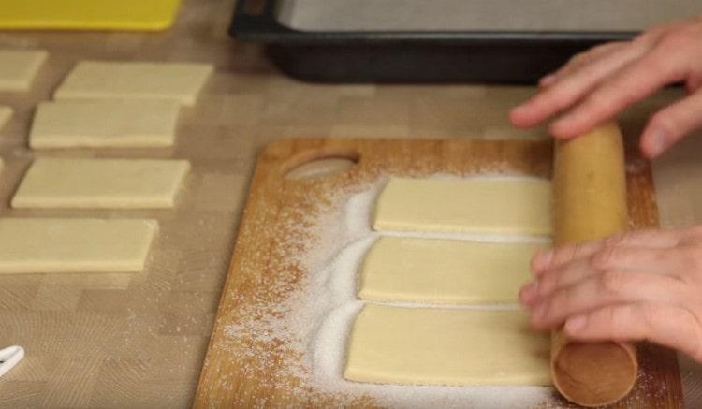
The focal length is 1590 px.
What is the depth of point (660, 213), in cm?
107.0
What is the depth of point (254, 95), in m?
1.25
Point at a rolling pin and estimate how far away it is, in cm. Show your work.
Position in the image: (584, 223)
Edge pixels: (590, 133), (592, 405)
Size in pixels = √((592 − 590)² + (405 − 133)²) = 272 px
Physical size ≈ 16.8 cm
Distance = focal length × physical size / size in pixels = 1590 × 16.8 / 272 = 98.2 cm
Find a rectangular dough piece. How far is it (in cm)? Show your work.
Position in the image: (446, 347)
Edge pixels: (349, 343), (548, 351)
Size in pixels = √((548 − 349)² + (351 − 343)²) = 199 px
Physical size ≈ 11.9 cm
Distance = focal length × physical size / size in pixels = 1590 × 11.9 / 199 = 95.1 cm
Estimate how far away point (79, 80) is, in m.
1.27
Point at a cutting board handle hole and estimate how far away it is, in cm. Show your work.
Position in the image: (320, 164)
Edge pixels: (283, 170), (359, 156)
Size in pixels = √((359 − 283)² + (170 − 156)²) = 77 px
Physical size ≈ 5.6 cm
Distance = focal length × physical size / size in pixels = 1590 × 5.6 / 77 = 115.6 cm
